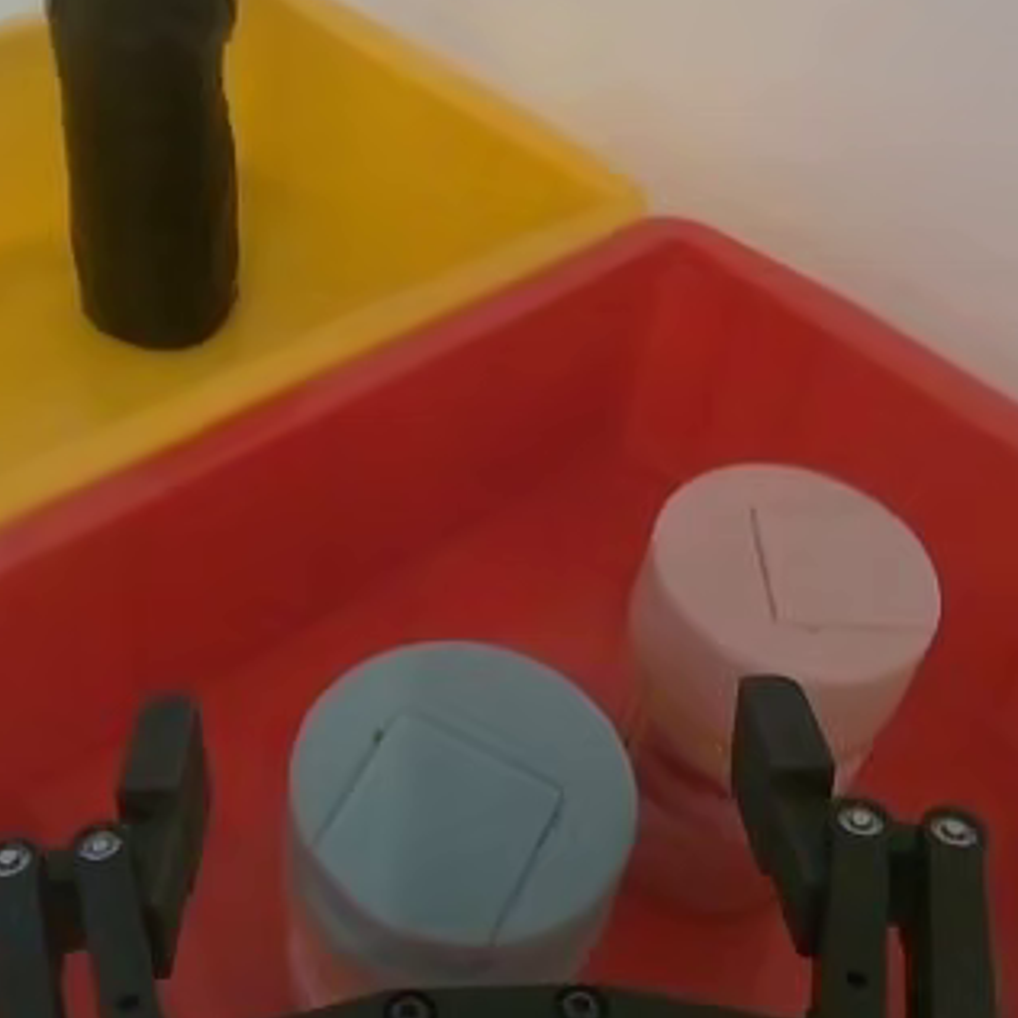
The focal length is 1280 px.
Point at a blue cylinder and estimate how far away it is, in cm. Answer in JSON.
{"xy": [459, 800], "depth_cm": 18.0}
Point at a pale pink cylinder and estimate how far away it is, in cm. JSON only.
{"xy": [787, 584], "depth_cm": 21.7}
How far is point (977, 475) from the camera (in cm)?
28.1
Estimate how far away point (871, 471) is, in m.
0.301
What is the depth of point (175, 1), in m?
0.300
